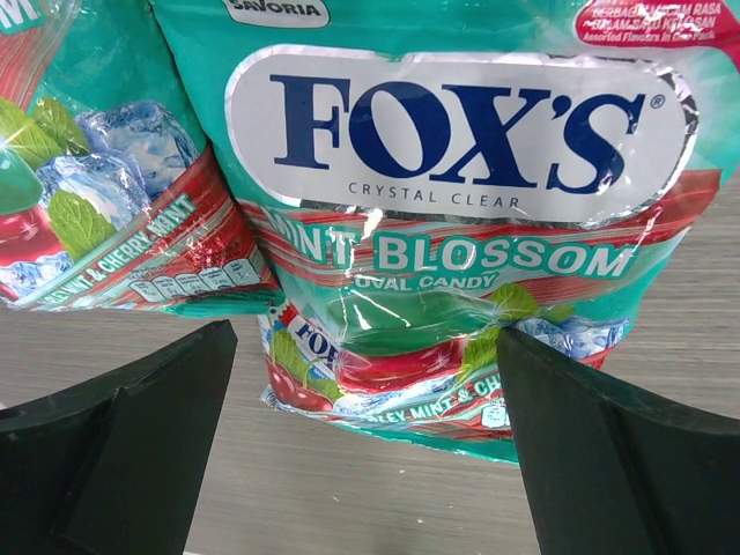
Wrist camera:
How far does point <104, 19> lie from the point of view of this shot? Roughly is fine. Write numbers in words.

nine centimetres

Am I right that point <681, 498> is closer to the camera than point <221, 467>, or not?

yes

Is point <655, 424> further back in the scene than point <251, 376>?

no

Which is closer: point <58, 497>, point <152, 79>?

point <58, 497>

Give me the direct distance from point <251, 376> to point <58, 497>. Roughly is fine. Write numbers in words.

fifteen centimetres

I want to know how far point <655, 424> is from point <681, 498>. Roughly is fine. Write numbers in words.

one centimetre

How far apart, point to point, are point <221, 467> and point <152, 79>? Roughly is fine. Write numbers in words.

twenty-seven centimetres

